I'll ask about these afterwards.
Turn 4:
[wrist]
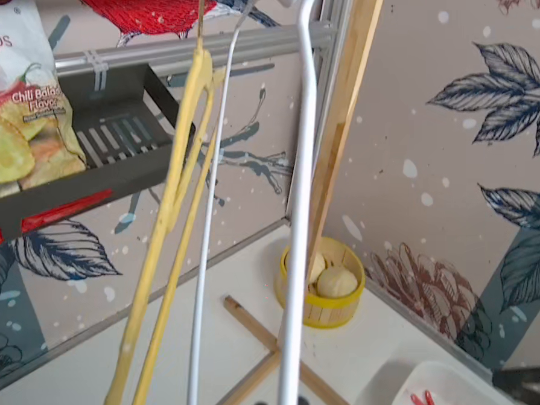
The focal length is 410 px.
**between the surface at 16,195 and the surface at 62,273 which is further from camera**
the surface at 62,273

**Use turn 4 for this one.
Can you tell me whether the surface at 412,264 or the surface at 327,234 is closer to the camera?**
the surface at 412,264

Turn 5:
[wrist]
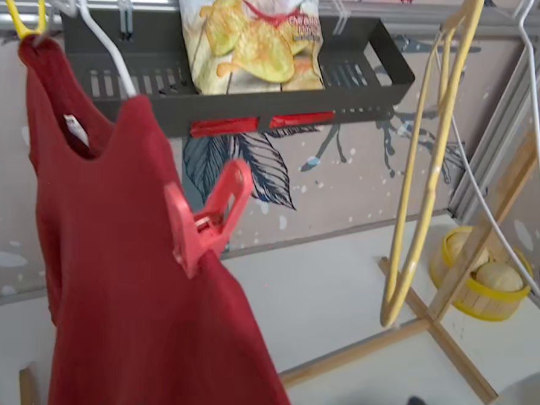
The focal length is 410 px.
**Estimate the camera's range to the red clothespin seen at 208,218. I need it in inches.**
5.5 in

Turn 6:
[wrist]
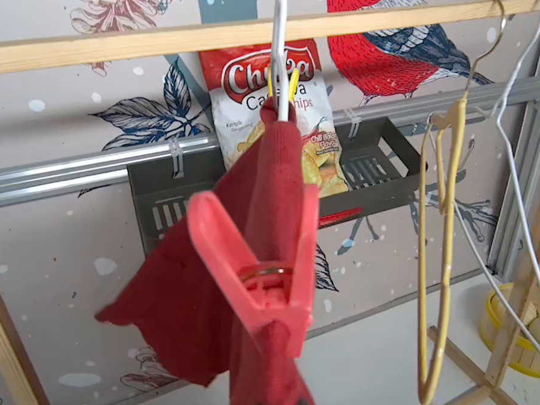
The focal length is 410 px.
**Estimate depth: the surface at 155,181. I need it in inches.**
21.4 in

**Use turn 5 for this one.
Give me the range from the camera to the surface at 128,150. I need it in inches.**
6.7 in

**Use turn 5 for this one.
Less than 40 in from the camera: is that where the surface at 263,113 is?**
yes

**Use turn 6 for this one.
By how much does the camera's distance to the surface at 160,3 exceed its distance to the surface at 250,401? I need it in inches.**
16.6 in

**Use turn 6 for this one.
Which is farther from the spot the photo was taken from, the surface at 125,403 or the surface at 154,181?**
the surface at 125,403

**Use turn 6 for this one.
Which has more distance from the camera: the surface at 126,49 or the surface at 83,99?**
the surface at 83,99

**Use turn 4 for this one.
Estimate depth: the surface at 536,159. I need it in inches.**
23.7 in

